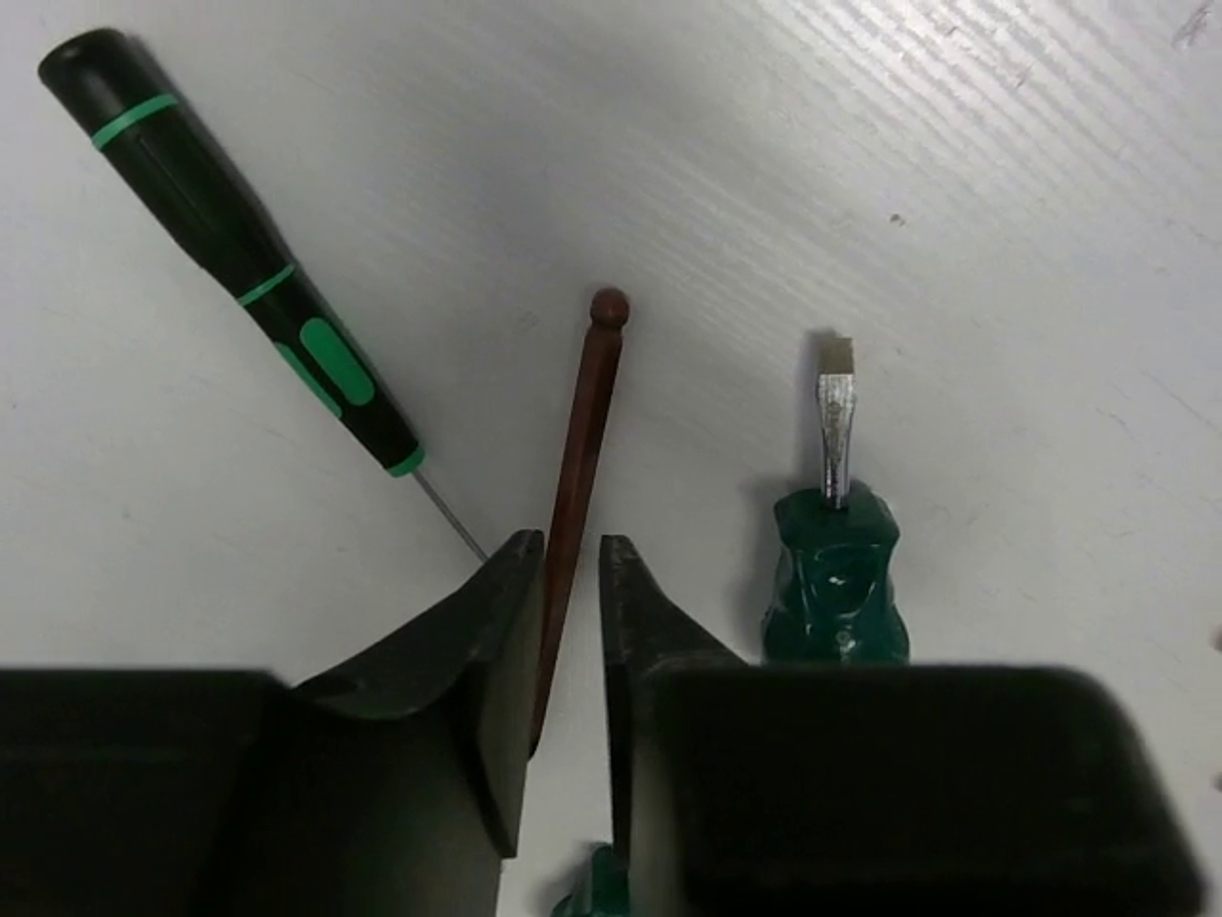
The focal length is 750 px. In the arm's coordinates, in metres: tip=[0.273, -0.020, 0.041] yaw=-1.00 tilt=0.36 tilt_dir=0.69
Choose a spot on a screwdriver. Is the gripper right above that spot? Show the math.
Screwdriver: at (104, 77)
Where the gripper would land: (580, 474)
Offset right in the image ≈ -0.079 m
Offset up in the image ≈ 0.084 m
Image right, in the arm's axes = (cos(yaw), sin(yaw)) = (cos(-1.00), sin(-1.00)) = (0.540, -0.841)
Image up, in the arm's axes = (-sin(yaw), cos(yaw)) = (0.841, 0.540)
Move = offset right × image right + offset up × image up = -0.079 × (0.540, -0.841) + 0.084 × (0.841, 0.540) = (0.028, 0.112) m
Target = tip + move = (0.273, -0.020) + (0.028, 0.112) = (0.301, 0.092) m
Distance to move = √(0.028² + 0.112²) = 0.115 m
Lined up (within 0.02 m)? 0.115 ≥ 0.02, so no
